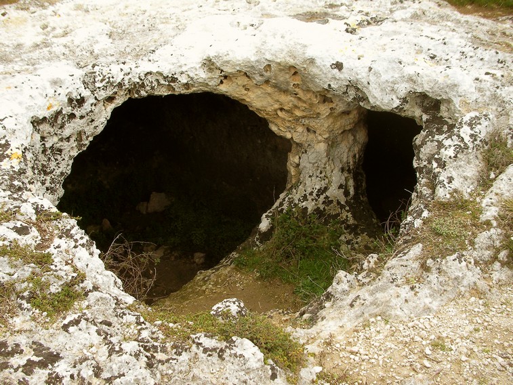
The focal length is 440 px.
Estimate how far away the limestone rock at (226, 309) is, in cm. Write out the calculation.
Edge pixels: (210, 311), (248, 310)
Actual span ≈ 36.8 cm
Apparent span = √((248 − 210)² + (311 − 310)²) = 38 px
Depth = focal length × actual span / apparent span = 440 × 36.8 / 38 = 426.1 cm
